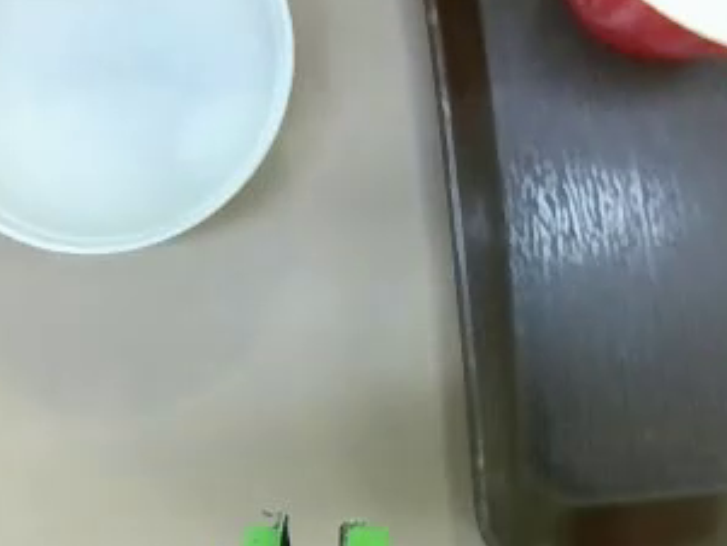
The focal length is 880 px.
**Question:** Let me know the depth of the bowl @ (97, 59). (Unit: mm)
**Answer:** 287

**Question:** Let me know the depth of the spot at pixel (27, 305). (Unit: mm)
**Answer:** 294

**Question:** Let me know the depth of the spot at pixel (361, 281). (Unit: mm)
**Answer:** 288

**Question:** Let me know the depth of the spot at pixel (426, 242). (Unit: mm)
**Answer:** 287

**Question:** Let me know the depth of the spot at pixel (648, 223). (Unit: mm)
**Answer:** 280

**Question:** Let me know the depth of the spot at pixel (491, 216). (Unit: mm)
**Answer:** 280

